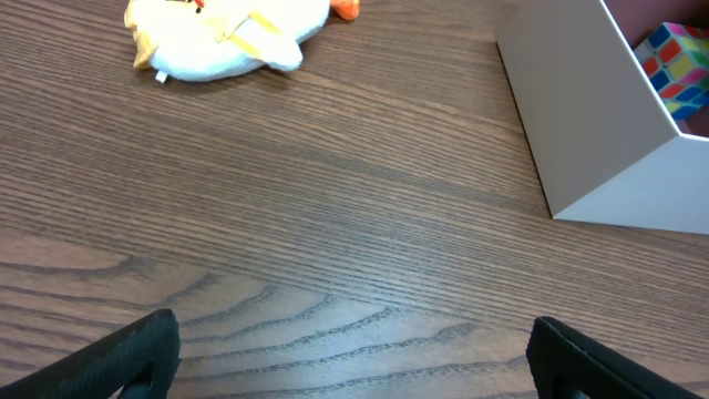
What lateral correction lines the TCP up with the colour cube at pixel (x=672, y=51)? 26.6 cm right
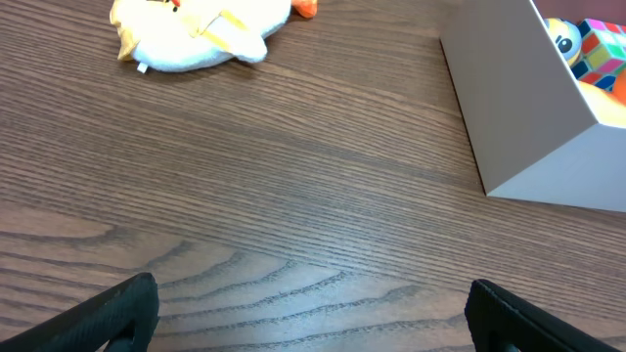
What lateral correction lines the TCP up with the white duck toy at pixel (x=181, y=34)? 9.0 cm left
